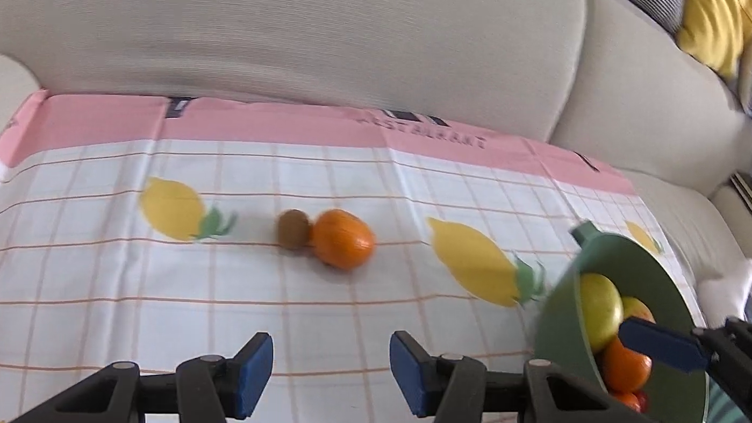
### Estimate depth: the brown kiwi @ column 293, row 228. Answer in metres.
0.29 m

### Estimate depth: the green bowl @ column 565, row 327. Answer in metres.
0.23 m

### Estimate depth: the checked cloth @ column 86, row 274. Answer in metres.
0.25 m

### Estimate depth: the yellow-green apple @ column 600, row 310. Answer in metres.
0.26 m

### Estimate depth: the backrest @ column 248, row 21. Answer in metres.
0.40 m

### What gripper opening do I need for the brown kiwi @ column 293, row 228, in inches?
1 in

